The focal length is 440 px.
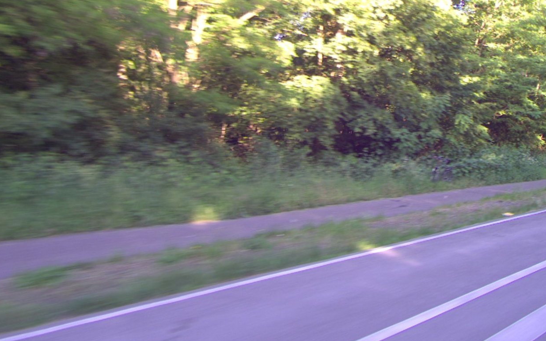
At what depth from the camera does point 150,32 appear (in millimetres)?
7901

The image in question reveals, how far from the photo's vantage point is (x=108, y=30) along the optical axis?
10.3 metres

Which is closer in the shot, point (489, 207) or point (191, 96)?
point (489, 207)

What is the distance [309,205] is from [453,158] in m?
9.09

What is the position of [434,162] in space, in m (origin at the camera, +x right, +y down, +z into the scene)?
(6.08, -0.28, 16.09)

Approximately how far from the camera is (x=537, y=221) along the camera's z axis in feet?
26.9

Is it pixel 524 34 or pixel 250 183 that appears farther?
pixel 524 34

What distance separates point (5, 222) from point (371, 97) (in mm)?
14216

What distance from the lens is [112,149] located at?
10623 mm

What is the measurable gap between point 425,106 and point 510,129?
12039 millimetres

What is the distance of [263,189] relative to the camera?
10.5 m

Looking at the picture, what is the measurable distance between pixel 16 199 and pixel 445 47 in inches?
601

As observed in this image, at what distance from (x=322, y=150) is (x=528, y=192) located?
6893 mm

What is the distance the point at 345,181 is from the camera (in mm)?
12307

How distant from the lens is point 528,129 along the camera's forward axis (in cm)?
2374

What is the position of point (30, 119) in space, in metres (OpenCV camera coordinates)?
(-4.61, -0.96, 8.67)

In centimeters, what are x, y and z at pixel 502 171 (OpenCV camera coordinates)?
(926, 5, 1710)

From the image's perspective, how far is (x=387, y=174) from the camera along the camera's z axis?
45.2ft

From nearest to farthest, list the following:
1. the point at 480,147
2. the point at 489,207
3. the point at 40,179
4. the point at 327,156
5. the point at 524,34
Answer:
the point at 40,179
the point at 489,207
the point at 327,156
the point at 480,147
the point at 524,34

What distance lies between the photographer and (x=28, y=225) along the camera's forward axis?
7.49 m

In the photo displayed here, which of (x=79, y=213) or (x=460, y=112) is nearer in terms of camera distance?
(x=79, y=213)

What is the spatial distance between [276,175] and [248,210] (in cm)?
153

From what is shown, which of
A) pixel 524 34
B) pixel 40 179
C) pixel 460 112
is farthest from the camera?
pixel 524 34
